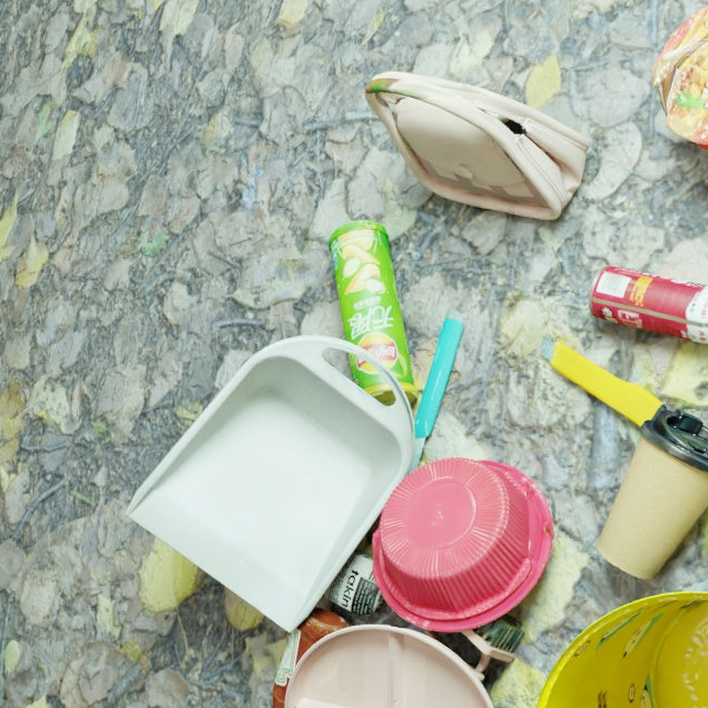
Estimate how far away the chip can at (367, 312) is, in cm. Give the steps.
Edges: (353, 221), (388, 404)
Physical size across the view ~ 21.0 cm
Size in pixels = sqrt((388 - 353)**2 + (404 - 221)**2) = 186 px
Focal length ~ 1010 px
Distance = focal length * physical size / size in pixels = 1010 * 21.0 / 186 = 114.0 cm
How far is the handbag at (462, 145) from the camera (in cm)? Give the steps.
Edges: (364, 94), (588, 150)
Physical size across the view ~ 23.2 cm
Size in pixels = sqrt((588 - 364)**2 + (150 - 94)**2) = 231 px
Distance = focal length * physical size / size in pixels = 1010 * 23.2 / 231 = 101.4 cm
